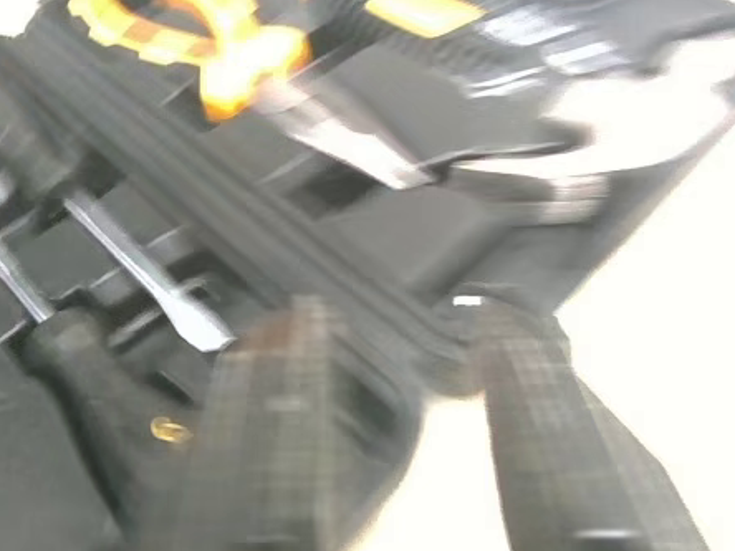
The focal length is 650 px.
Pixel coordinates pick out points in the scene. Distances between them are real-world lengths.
straight-line distance pixel (197, 47) to pixel (38, 181):
3.1 inches
pixel (151, 4) to pixel (151, 103) dist:
3.1 inches
direct distance pixel (265, 287)–pixel (674, 318):
4.7 inches
lens-to-pixel (674, 318) distance:
7.6 inches
foreground pick, pixel (265, 287) vs pixel (151, 4):
Pixel (265, 287)
